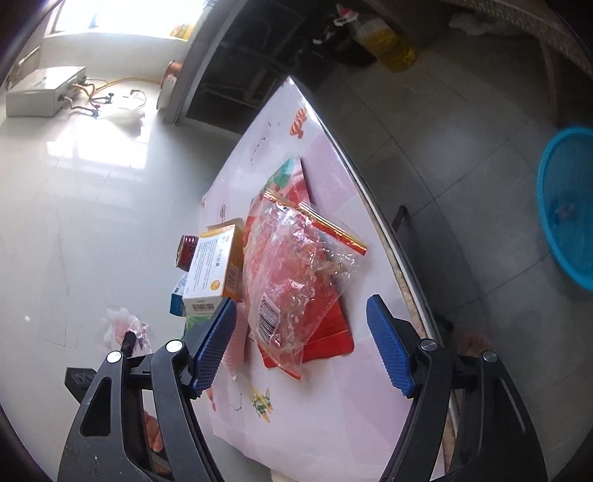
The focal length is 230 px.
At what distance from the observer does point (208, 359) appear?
2.83 inches

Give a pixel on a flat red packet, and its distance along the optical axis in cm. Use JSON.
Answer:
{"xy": [326, 333], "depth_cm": 15.3}

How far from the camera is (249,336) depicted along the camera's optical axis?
10.47 inches

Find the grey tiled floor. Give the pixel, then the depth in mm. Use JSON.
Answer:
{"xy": [463, 155], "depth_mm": 468}

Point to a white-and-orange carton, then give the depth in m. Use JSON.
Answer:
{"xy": [215, 270], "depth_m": 0.268}

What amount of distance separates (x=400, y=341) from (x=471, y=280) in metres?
0.500

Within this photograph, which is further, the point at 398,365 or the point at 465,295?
the point at 465,295

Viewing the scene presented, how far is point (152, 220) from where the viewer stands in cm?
64.9

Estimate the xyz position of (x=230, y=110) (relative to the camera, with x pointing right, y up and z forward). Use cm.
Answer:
(-47.3, 85.1, 120.7)

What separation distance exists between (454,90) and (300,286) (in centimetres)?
77.0

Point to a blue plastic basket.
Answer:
[567, 207]

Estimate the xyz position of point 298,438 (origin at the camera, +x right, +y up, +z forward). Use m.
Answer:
(-0.007, -0.196, 0.168)

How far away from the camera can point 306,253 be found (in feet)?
0.534

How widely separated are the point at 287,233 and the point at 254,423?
27.9 cm

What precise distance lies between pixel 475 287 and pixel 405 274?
0.455 meters

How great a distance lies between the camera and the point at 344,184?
0.185 meters

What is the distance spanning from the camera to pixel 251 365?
10.08 inches

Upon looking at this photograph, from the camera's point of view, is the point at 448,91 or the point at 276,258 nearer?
the point at 276,258

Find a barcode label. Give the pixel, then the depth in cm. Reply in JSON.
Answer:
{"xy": [268, 317], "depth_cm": 17.7}

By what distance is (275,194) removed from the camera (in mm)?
225

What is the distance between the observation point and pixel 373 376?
0.121 meters

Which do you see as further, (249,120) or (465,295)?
(249,120)
